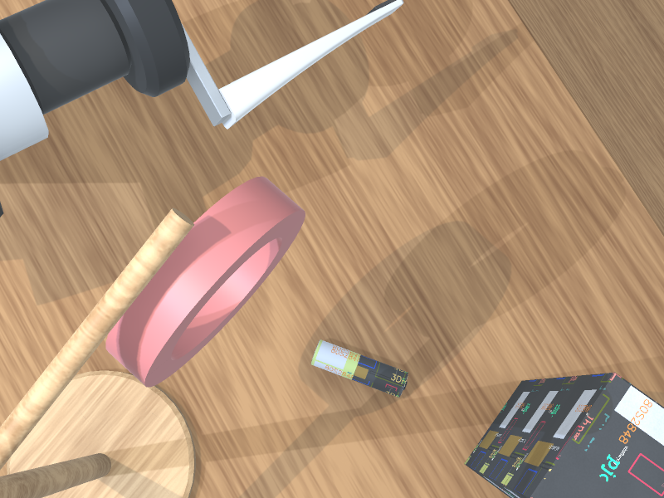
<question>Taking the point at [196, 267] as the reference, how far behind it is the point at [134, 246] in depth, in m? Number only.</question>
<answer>0.281</answer>
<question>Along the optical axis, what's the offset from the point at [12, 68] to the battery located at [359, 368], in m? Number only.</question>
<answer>0.206</answer>
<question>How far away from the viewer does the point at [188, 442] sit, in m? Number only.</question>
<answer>0.632</answer>
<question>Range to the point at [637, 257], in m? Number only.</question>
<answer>0.664</answer>
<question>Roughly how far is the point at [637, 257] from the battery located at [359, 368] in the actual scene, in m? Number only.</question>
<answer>0.214</answer>
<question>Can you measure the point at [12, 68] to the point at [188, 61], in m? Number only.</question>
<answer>0.088</answer>
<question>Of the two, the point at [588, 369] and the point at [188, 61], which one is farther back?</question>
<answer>point at [588, 369]</answer>
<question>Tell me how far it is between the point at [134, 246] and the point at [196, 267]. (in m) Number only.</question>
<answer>0.294</answer>
